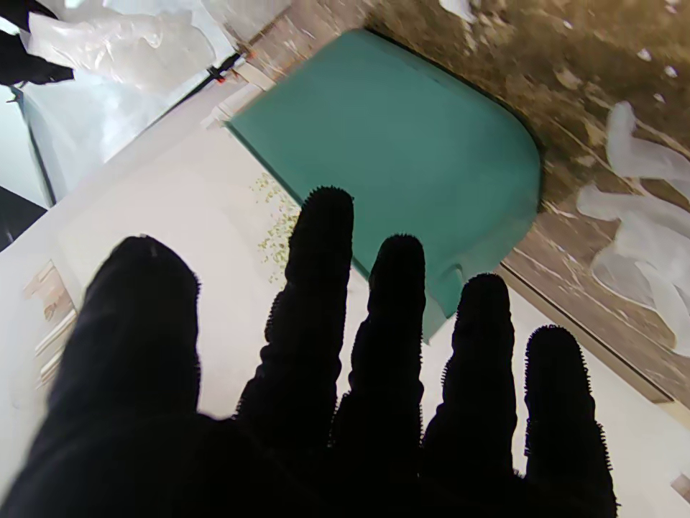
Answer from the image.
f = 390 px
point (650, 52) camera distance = 16.0 centimeters
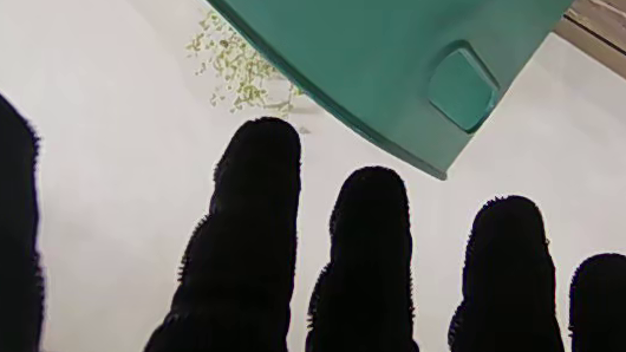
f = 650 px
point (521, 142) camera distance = 56.8 centimeters
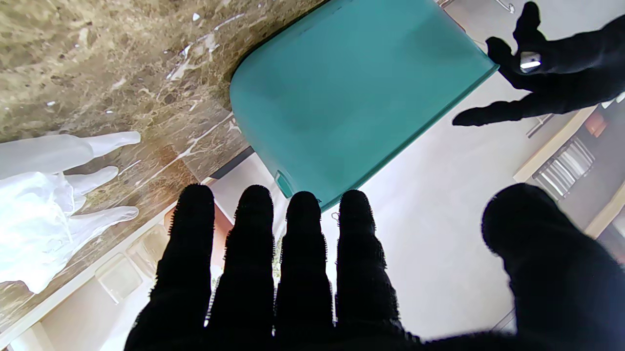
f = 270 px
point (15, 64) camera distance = 11.3 centimeters
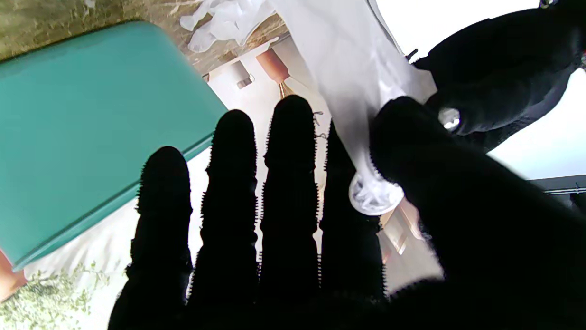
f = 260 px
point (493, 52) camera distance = 15.9 centimeters
